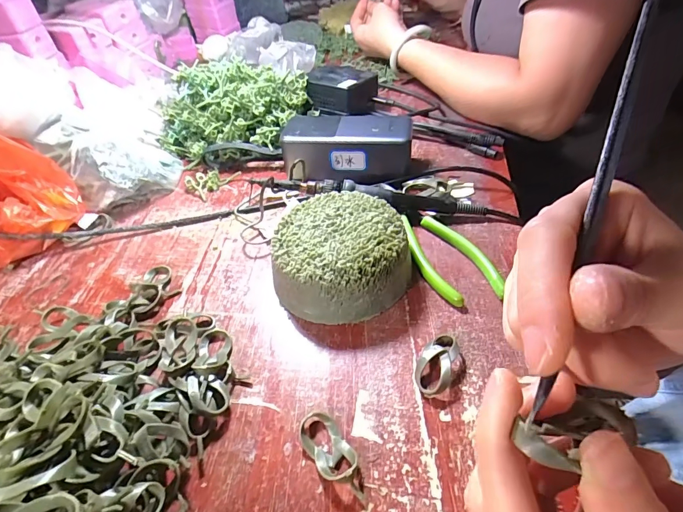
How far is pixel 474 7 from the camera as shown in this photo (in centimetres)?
50.1

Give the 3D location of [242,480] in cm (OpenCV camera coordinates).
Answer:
(-5.6, 12.6, 22.4)

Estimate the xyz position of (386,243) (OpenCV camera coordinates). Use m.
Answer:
(0.032, -0.009, 0.285)

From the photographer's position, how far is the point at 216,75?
44.3 centimetres

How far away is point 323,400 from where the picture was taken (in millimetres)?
254

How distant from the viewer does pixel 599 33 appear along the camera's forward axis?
0.360 metres

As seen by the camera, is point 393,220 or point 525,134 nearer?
point 393,220

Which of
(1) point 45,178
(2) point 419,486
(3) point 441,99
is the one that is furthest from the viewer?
(3) point 441,99

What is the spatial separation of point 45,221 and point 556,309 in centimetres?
41.0

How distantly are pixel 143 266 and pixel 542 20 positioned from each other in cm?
43.8

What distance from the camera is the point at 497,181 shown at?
38.7cm

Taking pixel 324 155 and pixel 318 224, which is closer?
pixel 318 224

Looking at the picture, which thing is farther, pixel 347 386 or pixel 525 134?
pixel 525 134

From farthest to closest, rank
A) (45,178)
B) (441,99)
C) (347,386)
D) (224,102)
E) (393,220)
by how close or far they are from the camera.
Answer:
1. (441,99)
2. (224,102)
3. (45,178)
4. (393,220)
5. (347,386)

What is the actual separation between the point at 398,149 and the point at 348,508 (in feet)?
0.966

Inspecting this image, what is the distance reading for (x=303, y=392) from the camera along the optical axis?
0.847ft

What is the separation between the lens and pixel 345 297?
27.7cm

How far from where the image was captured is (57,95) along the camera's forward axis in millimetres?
426

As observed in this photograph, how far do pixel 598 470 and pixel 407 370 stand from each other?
163 mm

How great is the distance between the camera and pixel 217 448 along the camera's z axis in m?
0.237

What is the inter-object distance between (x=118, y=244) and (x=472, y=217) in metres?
0.331

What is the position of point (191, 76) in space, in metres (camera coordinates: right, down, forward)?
(-0.164, -0.197, 0.435)

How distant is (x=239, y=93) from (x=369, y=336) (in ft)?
1.018
